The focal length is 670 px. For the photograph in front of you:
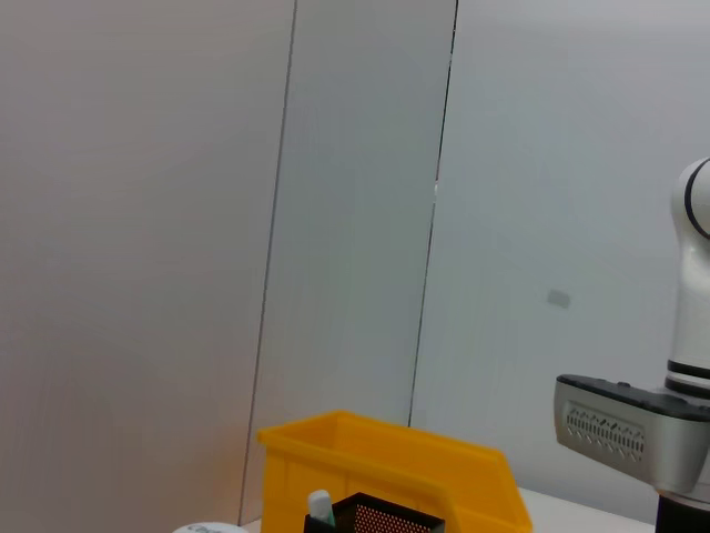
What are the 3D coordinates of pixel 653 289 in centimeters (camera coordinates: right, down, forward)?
(40.9, 2.6, 91.0)

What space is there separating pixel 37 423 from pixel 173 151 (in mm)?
229

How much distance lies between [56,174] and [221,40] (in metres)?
0.202

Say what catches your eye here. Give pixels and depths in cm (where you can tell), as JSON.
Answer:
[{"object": "glue stick", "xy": [320, 508], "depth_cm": 45.2}, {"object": "pen holder", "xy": [383, 516], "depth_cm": 49.8}, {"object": "trash can", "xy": [388, 468]}]

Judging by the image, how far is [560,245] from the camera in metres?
0.969

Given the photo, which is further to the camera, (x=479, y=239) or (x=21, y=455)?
(x=479, y=239)

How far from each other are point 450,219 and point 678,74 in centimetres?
36.1

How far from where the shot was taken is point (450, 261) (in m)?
1.043

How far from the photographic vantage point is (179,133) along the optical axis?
0.551 metres

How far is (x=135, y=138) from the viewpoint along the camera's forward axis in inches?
20.21

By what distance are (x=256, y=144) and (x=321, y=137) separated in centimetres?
11.9

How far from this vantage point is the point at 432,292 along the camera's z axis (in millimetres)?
1054

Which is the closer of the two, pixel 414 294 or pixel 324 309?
pixel 324 309

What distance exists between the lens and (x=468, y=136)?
40.89 inches

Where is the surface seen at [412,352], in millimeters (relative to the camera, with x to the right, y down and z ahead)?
(99, 128, 1041)

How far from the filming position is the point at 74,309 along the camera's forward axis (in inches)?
19.37

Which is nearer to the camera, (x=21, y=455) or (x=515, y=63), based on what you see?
(x=21, y=455)

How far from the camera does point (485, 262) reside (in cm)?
101.9
